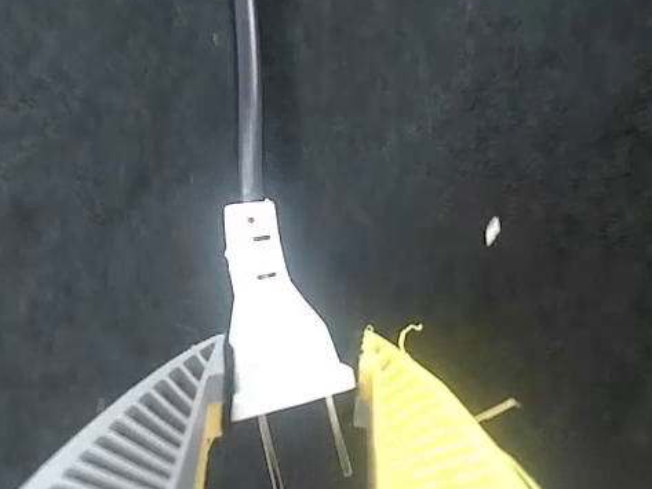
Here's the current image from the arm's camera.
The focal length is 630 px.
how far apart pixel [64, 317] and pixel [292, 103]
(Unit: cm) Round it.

About 7 cm, straight-line.

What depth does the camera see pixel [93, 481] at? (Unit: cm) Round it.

The depth is 9 cm.

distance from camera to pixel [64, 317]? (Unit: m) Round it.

It's about 0.13 m away.

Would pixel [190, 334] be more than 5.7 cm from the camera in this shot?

Yes.

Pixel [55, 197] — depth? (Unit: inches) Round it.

It's 5 in away.

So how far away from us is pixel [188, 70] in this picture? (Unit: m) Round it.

The camera is 0.12 m from pixel [188, 70].

